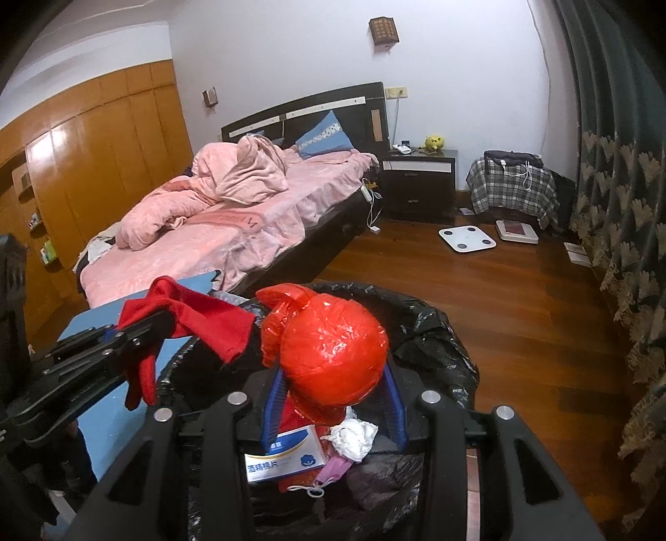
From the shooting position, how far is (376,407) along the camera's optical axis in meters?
0.306

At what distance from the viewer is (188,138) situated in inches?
110.75

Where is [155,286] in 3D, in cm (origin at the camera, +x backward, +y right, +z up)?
(-16.7, -14.0, -0.2)

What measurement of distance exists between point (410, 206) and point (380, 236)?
0.319 metres

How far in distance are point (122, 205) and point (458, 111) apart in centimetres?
363.3

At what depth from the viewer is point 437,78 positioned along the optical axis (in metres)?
1.268

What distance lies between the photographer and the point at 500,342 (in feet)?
2.591

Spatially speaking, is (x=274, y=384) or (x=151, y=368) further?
(x=151, y=368)

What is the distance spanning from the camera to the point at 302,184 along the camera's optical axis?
4.144 ft

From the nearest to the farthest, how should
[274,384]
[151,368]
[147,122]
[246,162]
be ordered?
[274,384]
[151,368]
[246,162]
[147,122]

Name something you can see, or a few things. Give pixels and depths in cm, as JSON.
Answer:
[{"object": "bin", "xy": [441, 328], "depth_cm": 23.3}, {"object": "bed", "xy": [233, 249], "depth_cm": 87.9}, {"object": "red bag", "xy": [333, 357], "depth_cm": 9.0}]

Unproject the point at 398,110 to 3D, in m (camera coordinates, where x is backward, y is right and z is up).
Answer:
(-1.569, 0.494, 1.314)

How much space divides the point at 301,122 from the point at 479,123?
1.481 meters

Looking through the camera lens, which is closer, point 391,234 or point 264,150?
point 264,150

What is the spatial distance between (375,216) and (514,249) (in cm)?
95.8

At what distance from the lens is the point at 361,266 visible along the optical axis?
1.356m

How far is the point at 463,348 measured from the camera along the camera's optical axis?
0.700 ft

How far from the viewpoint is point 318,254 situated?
1303mm
